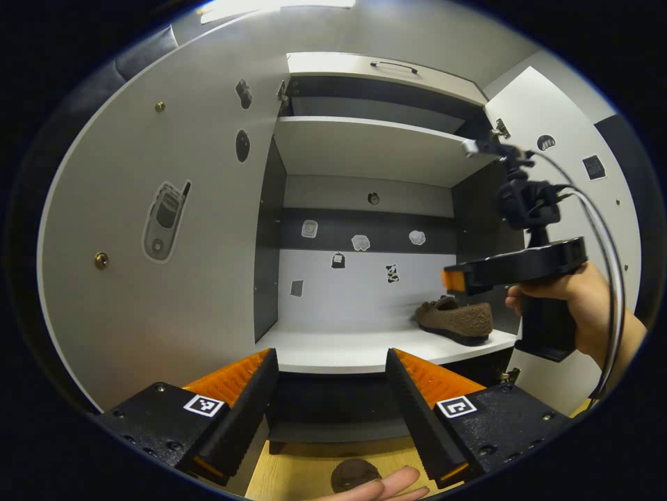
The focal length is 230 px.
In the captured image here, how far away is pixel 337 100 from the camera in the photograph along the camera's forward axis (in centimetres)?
43.6

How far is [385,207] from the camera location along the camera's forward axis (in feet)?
1.908

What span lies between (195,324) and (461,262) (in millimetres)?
613

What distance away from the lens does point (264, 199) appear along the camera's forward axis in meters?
0.381

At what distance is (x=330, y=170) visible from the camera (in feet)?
1.819

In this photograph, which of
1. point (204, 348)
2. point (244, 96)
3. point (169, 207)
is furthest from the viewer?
point (244, 96)

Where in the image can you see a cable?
(605,229)

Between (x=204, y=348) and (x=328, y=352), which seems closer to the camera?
(x=204, y=348)

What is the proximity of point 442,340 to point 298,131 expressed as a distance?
1.789ft

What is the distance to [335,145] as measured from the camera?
42.6cm

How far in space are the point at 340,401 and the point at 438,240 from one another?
0.538 meters

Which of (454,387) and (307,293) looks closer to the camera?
(454,387)

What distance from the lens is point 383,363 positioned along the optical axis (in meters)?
0.275

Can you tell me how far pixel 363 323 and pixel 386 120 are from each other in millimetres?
628

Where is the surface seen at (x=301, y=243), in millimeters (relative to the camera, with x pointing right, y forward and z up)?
(-82, 571, 19)

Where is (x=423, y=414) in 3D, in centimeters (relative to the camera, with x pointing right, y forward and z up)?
(3.7, 6.2, -7.6)

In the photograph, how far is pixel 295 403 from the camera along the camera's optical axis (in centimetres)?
37.5

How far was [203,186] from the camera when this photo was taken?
143 millimetres
